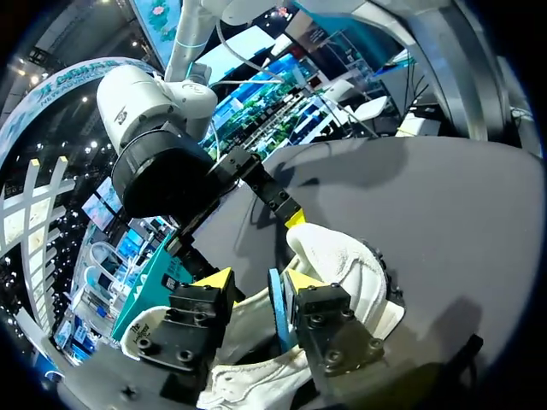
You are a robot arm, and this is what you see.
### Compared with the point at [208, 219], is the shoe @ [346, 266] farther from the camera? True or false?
False

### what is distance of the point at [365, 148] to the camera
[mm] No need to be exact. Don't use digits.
Three hundred thirty-one millimetres

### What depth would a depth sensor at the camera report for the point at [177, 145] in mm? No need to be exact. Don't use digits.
One hundred eight millimetres

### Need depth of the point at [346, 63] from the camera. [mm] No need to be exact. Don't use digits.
One thousand five hundred thirteen millimetres

